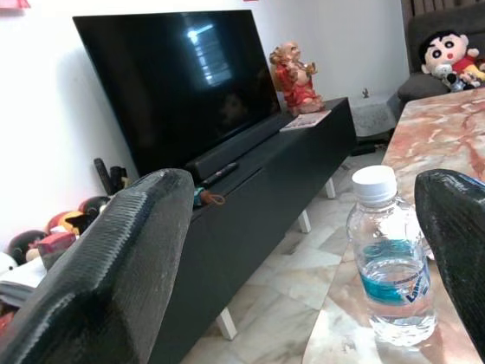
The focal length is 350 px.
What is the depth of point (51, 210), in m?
1.050
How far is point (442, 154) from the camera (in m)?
0.564
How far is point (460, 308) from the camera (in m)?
0.081
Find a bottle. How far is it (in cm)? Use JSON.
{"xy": [385, 236], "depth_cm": 24.2}
